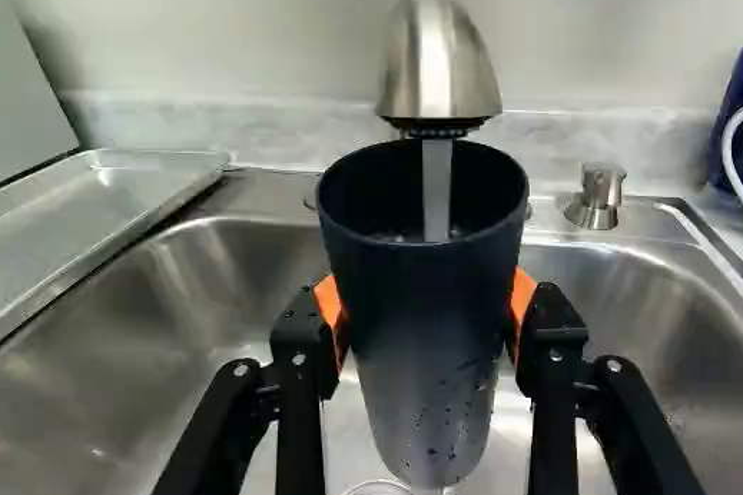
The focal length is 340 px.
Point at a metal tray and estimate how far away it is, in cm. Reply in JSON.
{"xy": [83, 218], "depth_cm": 38.8}
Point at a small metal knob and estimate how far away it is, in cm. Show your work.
Location: (600, 198)
Opposite edges: (588, 229), (600, 161)
Apparent span = sqrt((600 - 588)**2 + (229 - 161)**2) = 69 px
Real span ~ 7.0 cm
Distance from the camera = focal length * real span / apparent span = 340 * 7.0 / 69 = 34.5 cm
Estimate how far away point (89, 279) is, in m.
0.298
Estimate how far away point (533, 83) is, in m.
0.414
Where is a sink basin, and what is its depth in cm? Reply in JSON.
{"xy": [212, 326], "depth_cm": 41.4}
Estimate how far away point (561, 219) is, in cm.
36.8
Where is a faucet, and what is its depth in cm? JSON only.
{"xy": [438, 67], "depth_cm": 12.8}
